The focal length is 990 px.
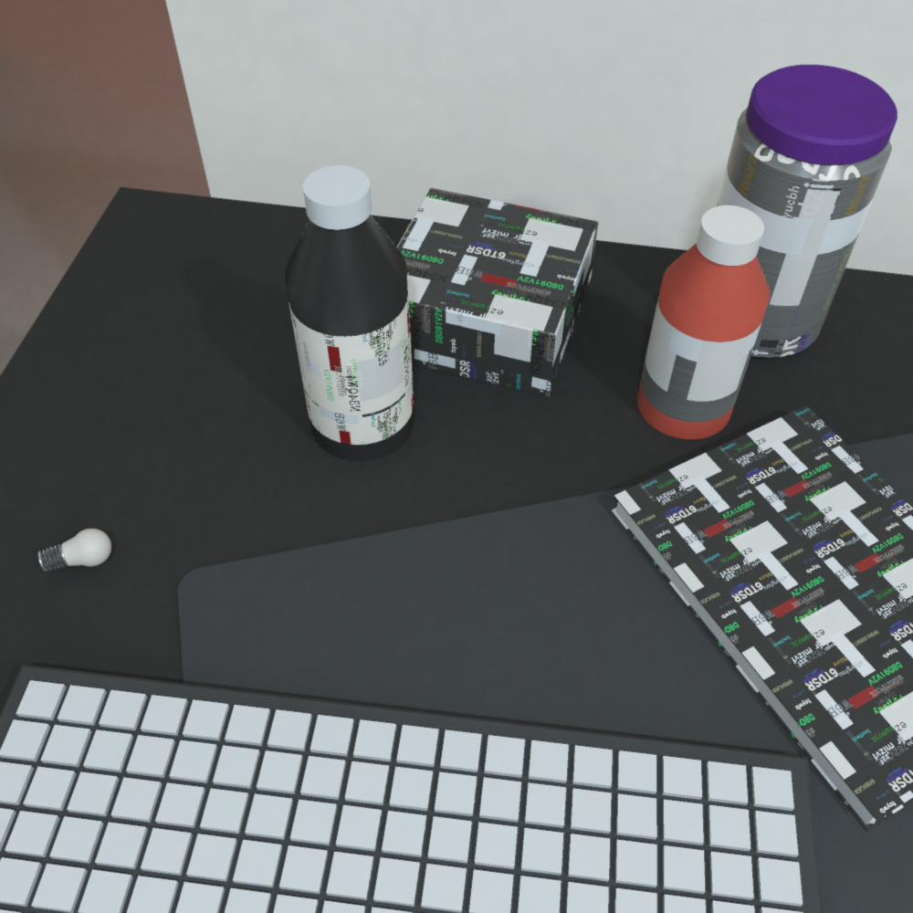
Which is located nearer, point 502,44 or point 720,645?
point 720,645

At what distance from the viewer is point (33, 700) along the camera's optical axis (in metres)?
0.443

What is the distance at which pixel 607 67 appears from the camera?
0.747 m

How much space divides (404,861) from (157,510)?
23.5 cm

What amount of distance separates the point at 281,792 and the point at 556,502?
20.7cm

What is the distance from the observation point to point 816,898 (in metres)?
0.394

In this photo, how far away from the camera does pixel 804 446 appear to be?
0.539 metres

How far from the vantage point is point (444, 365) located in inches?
23.30

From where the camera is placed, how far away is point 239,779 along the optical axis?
0.420 m

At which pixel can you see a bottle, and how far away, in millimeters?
[351,320], 470 millimeters

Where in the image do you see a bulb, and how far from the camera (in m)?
(78, 550), 0.496 m

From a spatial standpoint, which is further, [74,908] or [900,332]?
[900,332]

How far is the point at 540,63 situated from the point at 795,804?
1.853 ft

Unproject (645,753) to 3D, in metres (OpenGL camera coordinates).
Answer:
(0.083, -0.129, -0.431)

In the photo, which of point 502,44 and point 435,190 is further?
point 502,44

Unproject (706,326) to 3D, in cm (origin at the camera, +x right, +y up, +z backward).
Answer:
(12.5, 6.5, -49.7)

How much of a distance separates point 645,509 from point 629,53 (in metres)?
0.398

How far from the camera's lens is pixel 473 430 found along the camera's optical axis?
22.35 inches

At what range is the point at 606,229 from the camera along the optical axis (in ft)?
2.829
